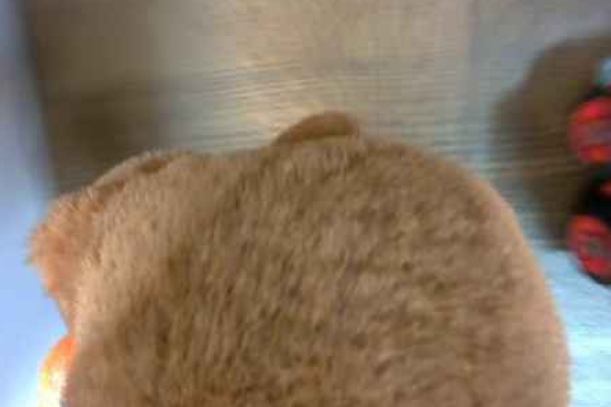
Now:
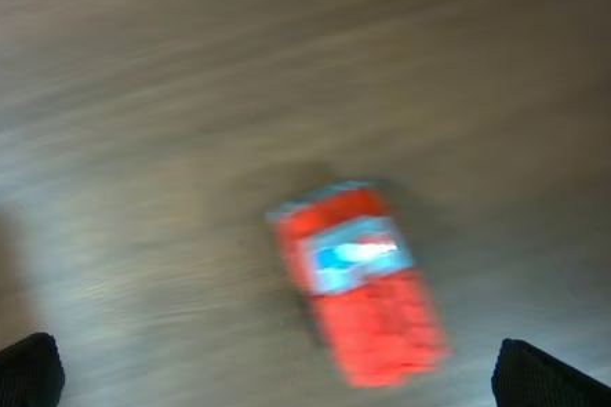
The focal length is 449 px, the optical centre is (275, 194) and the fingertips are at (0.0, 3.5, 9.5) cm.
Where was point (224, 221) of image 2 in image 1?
[497, 50]
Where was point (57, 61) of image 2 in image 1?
out of view
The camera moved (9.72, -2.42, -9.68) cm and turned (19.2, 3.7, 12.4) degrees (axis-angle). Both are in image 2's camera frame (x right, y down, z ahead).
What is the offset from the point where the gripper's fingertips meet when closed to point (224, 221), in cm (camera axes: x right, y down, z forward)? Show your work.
Same point in image 1: (497, 50)
Lens distortion: small
Corrected for the turn = (497, 50) rotated by (-19.2, -3.7, -12.4) degrees = (433, 169)
Disparity in x = 433 - 224 = 209 px
Pixels from centre = 433 - 275 = 158 px
Depth = (focal length * move right - pixels from centre * move ahead) / disparity = (449 * 9.72 - 158 * (-9.68)) / 209 = (4364.28 - (-1529.44)) / 209 = 5893.72 / 209 = 28.2 cm
Right of the camera = (x - centre x) * depth / focal length = (224 - 275) * 28.2 / 449 = -3.2 cm
Down from the camera = (y - centre y) * depth / focal length = (221 - 194) * 28.2 / 449 = 1.7 cm
Offset = (right, down, depth) - fingertips = (-3.2, 1.7, 28.2) - (0.0, 3.5, 9.5) = (-3.2, -1.8, 18.7) cm
Is that point where the fingertips would close? no
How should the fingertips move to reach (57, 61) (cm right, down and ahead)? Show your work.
Same point in image 1: out of view, so can't triangulate
Depth: about 28.5 cm
Right of the camera: about -14.0 cm
Down from the camera: about -8.5 cm
Offset = (right, down, depth) - fingertips = (-14.0, -8.5, 28.5) - (0.0, 3.5, 9.5) = (-14.0, -12.0, 19.0) cm
Is that point where the fingertips would close? no
